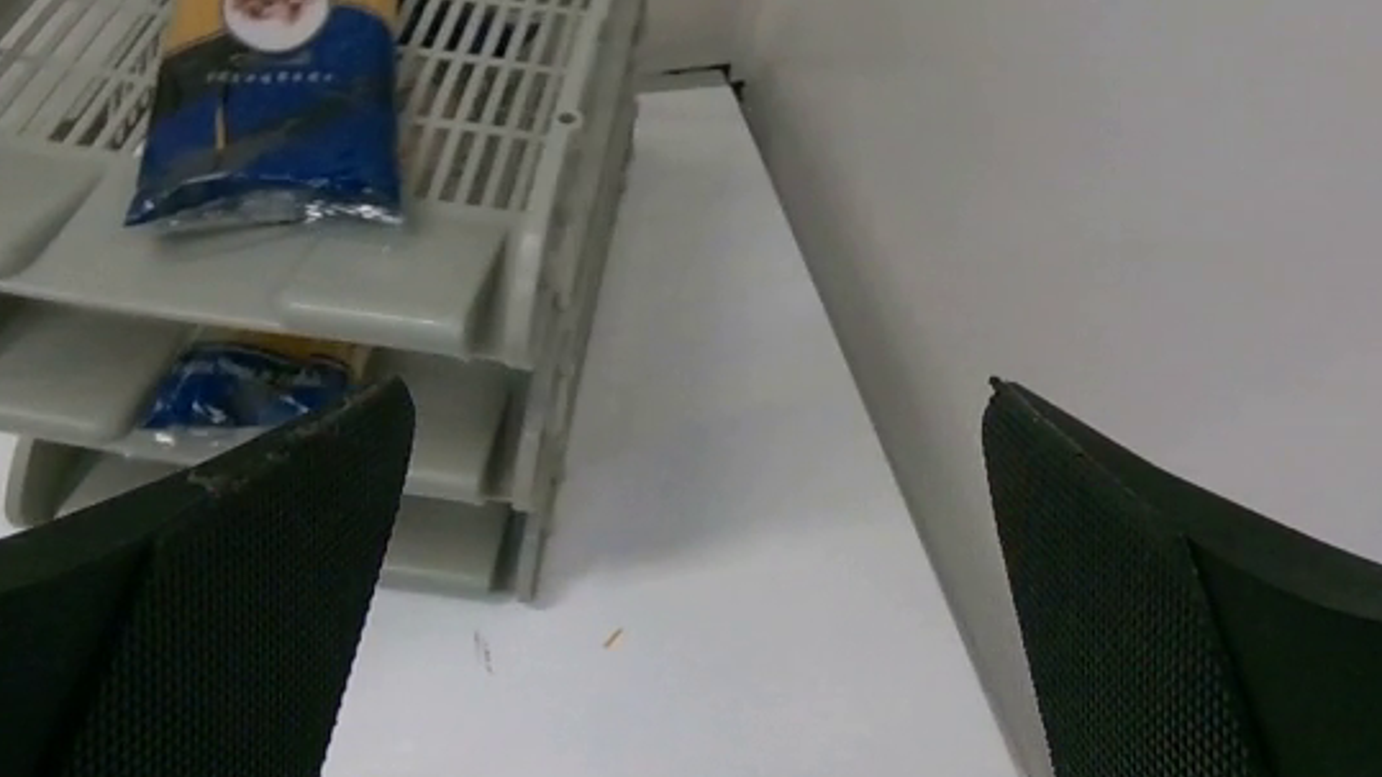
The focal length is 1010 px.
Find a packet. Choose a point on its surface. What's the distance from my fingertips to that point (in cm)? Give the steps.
Where the fingertips would meet: at (693, 404), depth ≈ 14.9 cm
Packet: at (275, 101), depth ≈ 34.1 cm
Forward = object depth - fingertip depth = 34.1 - 14.9 = 19.2 cm
Right of the fingertips ≈ -15.0 cm
Down from the fingertips ≈ -7.8 cm
Distance = √(forward² + right² + down²) = √(19.2² + (-15.0)² + (-7.8)²) = 25.6 cm
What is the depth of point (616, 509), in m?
0.532
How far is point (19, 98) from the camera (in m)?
0.365
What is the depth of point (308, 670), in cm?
11.5
